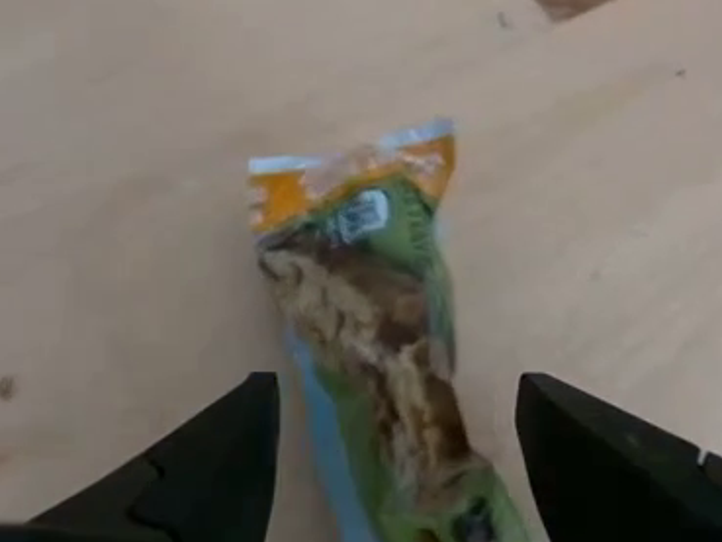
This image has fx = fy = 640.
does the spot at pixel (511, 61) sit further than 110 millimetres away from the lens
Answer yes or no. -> Yes.
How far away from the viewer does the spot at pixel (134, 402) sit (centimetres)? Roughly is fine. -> 13 centimetres.
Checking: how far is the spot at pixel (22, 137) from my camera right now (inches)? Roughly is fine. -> 6 inches.
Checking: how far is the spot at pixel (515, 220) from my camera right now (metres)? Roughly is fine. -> 0.14 metres.
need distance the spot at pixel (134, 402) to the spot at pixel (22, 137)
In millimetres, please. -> 67 millimetres.
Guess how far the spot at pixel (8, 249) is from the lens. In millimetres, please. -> 135 millimetres.
